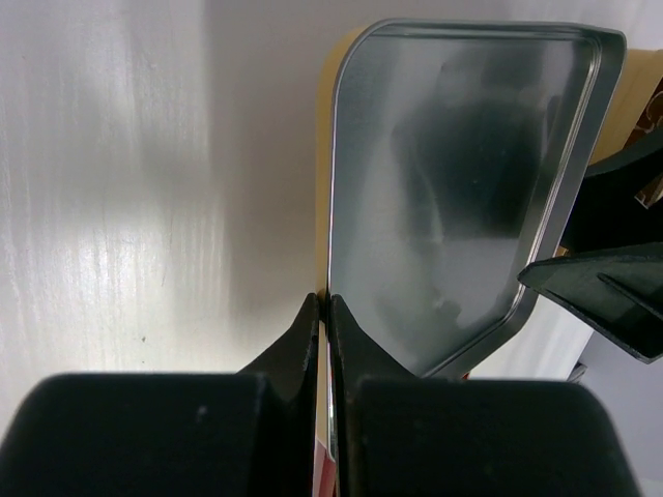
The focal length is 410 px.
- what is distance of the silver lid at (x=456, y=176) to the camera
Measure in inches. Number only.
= 7.9
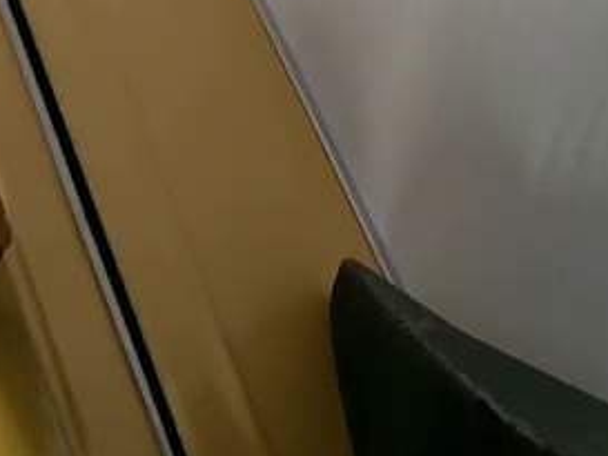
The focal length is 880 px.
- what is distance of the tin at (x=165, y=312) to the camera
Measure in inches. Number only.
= 5.2
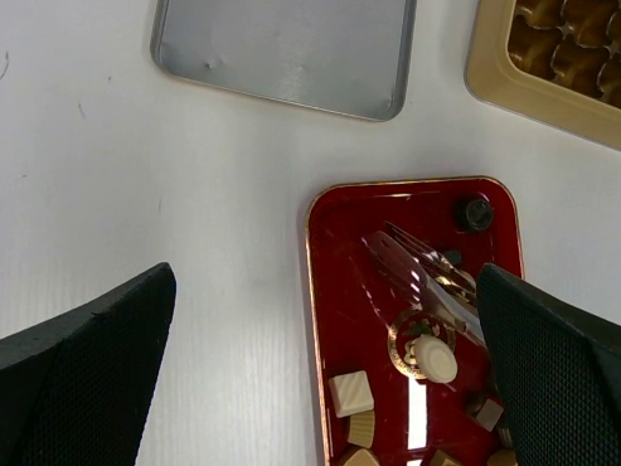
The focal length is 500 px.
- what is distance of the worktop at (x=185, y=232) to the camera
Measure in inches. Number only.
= 13.4
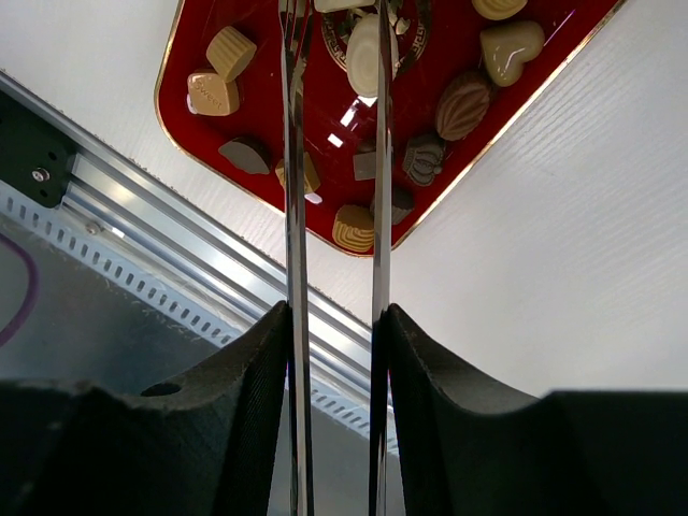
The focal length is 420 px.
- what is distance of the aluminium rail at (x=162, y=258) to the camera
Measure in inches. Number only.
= 13.5
